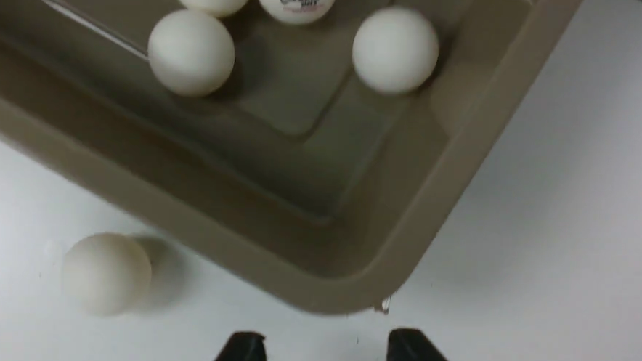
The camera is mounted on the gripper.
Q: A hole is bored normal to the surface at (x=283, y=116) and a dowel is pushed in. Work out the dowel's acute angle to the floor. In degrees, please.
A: 89 degrees
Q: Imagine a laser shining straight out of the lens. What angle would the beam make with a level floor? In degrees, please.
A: 84 degrees
